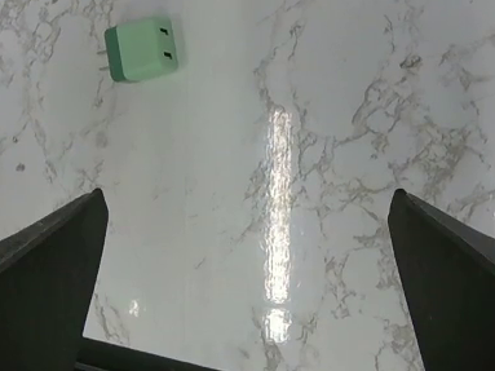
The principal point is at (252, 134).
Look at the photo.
Quick one: the green plug relative to the gripper fingertips, in inches, axes x right, y down, z forward?

-3.0, -3.2, 8.4

